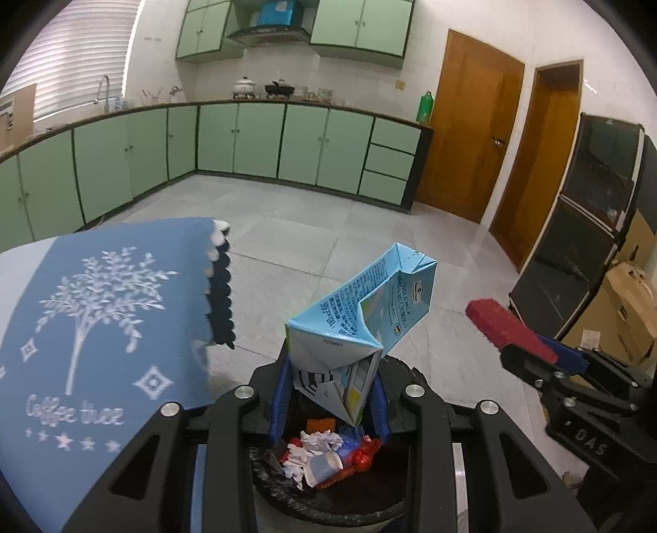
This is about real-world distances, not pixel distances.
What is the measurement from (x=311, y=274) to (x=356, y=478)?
85.2 centimetres

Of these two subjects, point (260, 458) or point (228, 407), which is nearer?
point (228, 407)

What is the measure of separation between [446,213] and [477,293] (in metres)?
1.364

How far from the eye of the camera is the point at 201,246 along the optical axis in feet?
1.006

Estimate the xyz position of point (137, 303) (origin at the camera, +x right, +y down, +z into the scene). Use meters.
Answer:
(-0.193, 0.024, 0.200)

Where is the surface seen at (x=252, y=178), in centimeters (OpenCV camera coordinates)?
(-68.8, -90.8, 206.5)

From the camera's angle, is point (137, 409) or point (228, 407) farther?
point (137, 409)

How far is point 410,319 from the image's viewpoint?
17.1 cm

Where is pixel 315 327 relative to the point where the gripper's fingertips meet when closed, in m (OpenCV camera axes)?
(-0.005, -0.016, -0.032)

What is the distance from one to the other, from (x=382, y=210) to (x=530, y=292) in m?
1.284

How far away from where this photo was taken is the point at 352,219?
167.7 centimetres

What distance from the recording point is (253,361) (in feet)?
2.370

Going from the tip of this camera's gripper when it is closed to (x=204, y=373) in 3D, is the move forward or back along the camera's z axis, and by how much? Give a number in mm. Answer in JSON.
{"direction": "forward", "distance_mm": 57}

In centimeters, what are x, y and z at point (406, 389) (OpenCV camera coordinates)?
(2.6, 3.7, 7.6)

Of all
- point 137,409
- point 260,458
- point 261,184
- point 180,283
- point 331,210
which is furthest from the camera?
point 261,184

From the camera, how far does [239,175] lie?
2.060m

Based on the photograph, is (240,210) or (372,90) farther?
(372,90)

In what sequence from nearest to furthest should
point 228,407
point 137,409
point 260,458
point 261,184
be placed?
point 228,407, point 137,409, point 260,458, point 261,184

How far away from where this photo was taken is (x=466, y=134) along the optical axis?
6.129 ft

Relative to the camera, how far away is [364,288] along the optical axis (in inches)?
4.95

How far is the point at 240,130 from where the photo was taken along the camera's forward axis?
71.24 inches

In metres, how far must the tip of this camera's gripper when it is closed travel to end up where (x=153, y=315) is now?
0.177

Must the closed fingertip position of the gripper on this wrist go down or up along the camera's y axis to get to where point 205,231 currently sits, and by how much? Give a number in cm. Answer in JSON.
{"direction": "up", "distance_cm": 10.6}

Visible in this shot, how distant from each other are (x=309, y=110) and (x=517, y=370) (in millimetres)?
2065

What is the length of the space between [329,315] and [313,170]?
6.682 ft

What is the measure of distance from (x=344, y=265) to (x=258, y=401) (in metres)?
1.153

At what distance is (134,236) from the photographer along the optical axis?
286 millimetres
